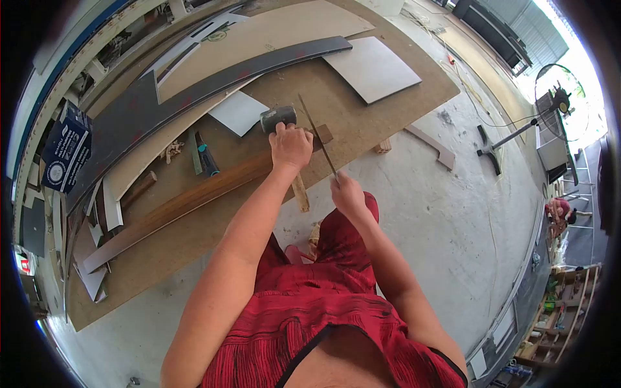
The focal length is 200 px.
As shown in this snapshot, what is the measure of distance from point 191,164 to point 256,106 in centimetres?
22.8

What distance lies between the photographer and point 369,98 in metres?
0.530

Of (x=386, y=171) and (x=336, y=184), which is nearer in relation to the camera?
(x=336, y=184)

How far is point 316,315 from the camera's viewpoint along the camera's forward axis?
0.641 feet

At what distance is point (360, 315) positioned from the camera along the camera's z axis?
0.638 feet

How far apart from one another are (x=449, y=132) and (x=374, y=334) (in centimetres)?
167.1

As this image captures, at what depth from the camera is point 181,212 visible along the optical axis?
373 mm

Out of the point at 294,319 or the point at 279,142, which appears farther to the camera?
the point at 279,142

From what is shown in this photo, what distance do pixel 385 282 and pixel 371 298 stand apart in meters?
0.121

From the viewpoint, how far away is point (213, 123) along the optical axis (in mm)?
490

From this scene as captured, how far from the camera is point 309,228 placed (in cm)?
100.2

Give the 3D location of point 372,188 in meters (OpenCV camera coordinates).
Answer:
(0.347, 0.022, 1.096)

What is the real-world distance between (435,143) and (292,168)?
1322 mm

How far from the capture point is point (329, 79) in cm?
54.4

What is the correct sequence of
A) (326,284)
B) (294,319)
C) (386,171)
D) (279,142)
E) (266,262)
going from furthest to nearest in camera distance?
(386,171) → (266,262) → (279,142) → (326,284) → (294,319)

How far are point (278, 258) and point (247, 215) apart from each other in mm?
293

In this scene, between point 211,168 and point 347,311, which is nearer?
point 347,311

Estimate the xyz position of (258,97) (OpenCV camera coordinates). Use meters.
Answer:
(-0.152, -0.251, 0.518)

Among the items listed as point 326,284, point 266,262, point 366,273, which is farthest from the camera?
point 266,262

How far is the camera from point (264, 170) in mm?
415

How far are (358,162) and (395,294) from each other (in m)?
0.870

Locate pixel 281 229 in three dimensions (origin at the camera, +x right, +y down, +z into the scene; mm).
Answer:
(-159, 233, 1006)

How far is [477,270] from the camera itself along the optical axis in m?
1.044
